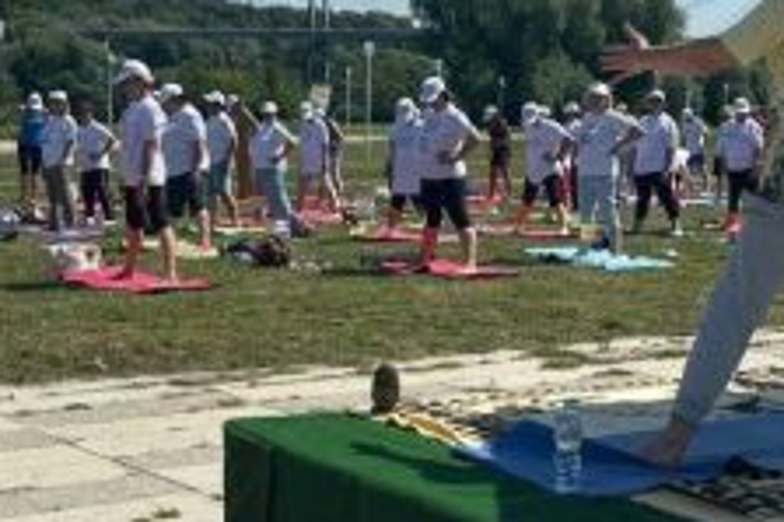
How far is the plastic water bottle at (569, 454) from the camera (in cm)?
508.2
